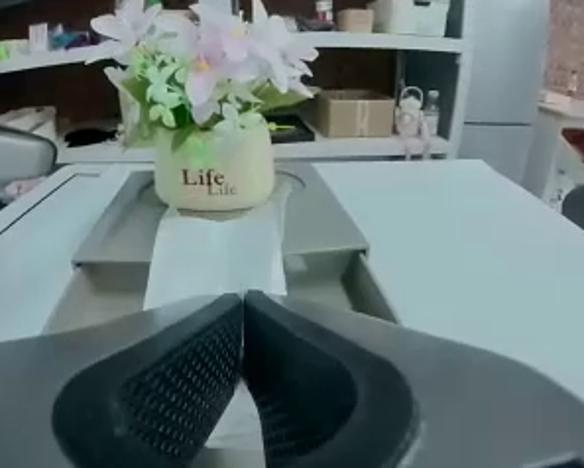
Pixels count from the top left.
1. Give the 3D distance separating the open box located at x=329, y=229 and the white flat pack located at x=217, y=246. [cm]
13.1
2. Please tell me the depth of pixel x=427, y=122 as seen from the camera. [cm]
116.6
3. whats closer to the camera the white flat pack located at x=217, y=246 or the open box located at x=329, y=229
white flat pack
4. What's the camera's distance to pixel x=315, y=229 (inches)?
10.3
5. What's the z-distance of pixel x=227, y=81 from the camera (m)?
0.177
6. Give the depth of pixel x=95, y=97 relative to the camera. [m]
1.375
